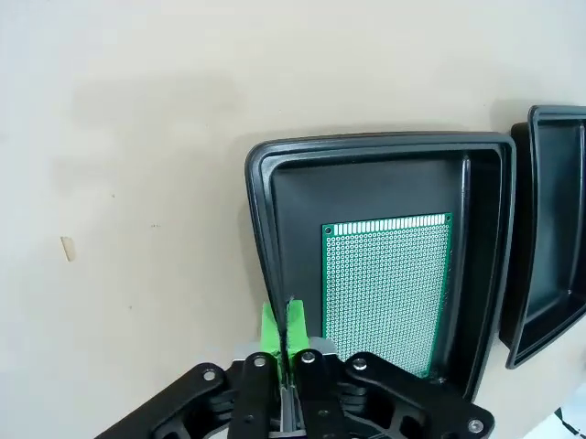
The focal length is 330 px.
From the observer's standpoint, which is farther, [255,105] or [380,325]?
[380,325]

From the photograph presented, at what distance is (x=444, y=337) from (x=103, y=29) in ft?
0.806

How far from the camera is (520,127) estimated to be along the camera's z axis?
0.159 metres

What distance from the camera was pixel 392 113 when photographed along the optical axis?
0.490 ft

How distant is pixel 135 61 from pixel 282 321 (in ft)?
0.410

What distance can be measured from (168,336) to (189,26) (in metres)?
0.144

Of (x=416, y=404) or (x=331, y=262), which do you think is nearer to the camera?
(x=416, y=404)

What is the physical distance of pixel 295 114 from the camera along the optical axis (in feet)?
0.456

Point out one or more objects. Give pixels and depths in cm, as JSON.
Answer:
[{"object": "BCB", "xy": [389, 283], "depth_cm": 16.2}]

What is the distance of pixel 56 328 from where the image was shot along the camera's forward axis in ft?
0.438

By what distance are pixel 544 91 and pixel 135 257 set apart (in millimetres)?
275

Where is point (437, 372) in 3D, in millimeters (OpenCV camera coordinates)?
(96, 99, 189)

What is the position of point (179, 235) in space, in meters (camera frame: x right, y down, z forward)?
(-0.049, 0.005, 0.139)

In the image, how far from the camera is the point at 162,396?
0.083 metres

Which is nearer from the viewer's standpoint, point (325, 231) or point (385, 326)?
point (325, 231)

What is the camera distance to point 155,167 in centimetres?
13.0

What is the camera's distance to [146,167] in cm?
12.9

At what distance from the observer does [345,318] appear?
0.534 ft
